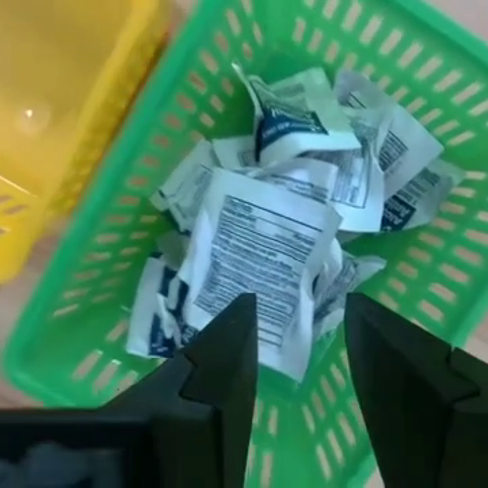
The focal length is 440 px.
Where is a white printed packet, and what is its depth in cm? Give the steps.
Pixel: (263, 231)
Endpoints: (189, 250), (312, 292)
Span in the image = sqrt((312 - 189)^2 + (292 - 250)^2) = 130 px
Actual span: about 4.0 cm
Distance from the camera = focal length * actual span / span in the image = 440 * 4.0 / 130 = 13.5 cm
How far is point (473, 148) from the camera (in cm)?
15.9
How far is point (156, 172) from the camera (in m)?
0.146
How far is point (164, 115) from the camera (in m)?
0.126
